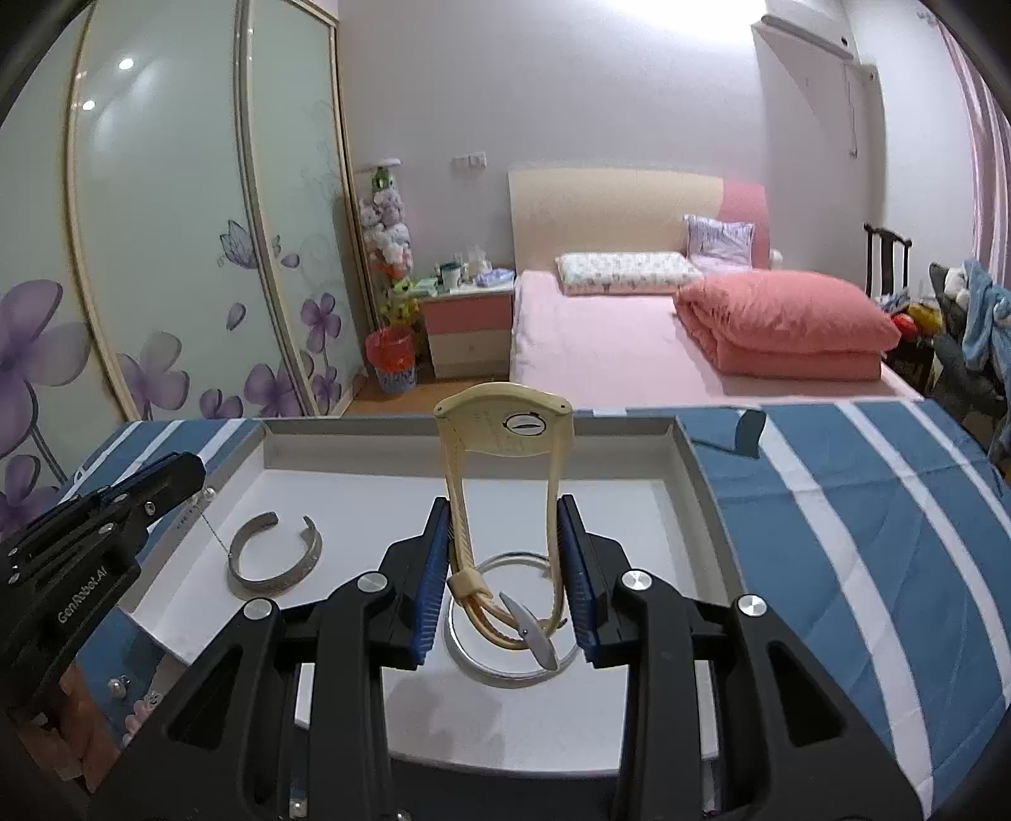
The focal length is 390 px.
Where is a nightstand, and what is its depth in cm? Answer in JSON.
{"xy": [468, 323], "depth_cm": 187.3}
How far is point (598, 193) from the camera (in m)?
1.752
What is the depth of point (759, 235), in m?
1.697
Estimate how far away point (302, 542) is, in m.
0.218
